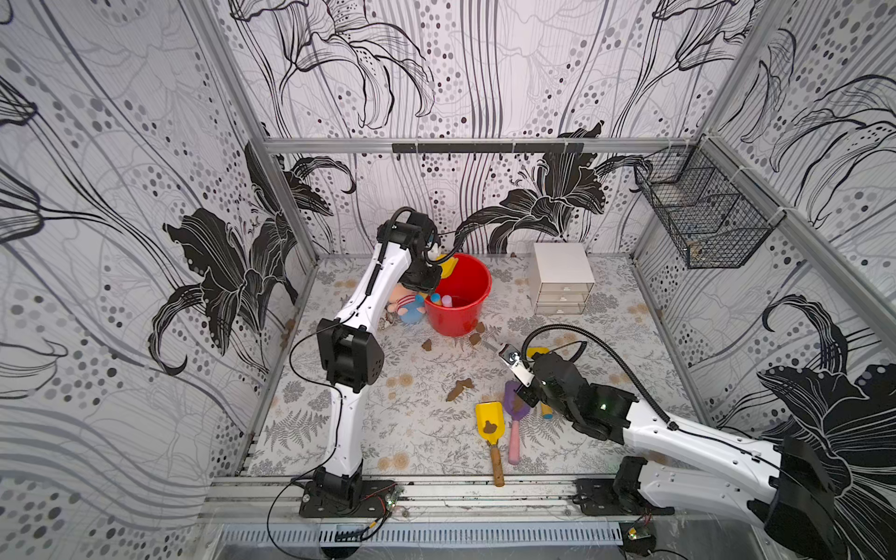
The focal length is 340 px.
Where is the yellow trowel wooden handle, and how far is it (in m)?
(490, 416), 0.863 m
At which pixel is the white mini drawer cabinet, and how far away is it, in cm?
(562, 279), 97.2 cm
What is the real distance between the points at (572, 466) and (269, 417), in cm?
76.0
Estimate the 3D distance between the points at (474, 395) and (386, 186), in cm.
67.4
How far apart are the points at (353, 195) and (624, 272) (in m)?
0.950
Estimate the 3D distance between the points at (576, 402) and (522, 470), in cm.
32.4
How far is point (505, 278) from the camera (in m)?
1.173
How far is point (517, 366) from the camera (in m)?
0.665
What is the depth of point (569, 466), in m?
0.796
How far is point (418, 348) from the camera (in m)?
1.000
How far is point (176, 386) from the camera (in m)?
0.681
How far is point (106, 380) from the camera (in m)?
0.544
